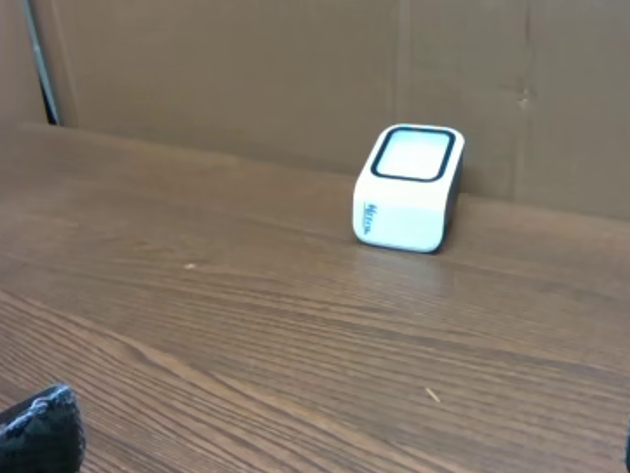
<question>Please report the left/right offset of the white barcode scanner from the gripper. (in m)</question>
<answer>Compared with the fingertips, the white barcode scanner sits off to the side by 0.046 m right.</answer>
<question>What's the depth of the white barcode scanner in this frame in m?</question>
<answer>In this image, the depth of the white barcode scanner is roughly 0.521 m.</answer>
